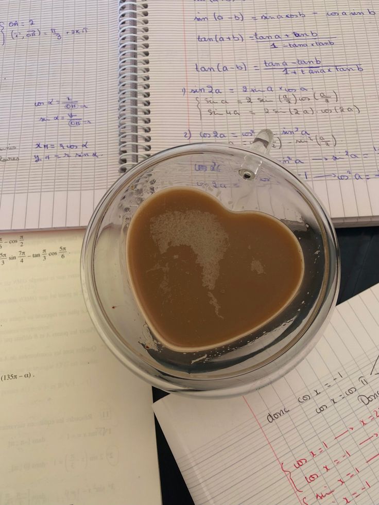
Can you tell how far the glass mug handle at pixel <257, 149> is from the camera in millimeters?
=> about 220 millimetres
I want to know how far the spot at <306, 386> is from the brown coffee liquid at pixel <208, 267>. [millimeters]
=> about 61 millimetres
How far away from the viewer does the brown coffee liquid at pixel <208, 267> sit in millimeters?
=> about 213 millimetres
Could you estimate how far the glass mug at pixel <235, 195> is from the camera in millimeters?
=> about 231 millimetres
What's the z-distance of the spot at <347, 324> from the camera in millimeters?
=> about 223 millimetres
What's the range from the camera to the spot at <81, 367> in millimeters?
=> about 222 millimetres
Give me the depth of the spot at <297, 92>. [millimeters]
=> about 249 millimetres
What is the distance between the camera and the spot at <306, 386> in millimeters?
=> about 217 millimetres
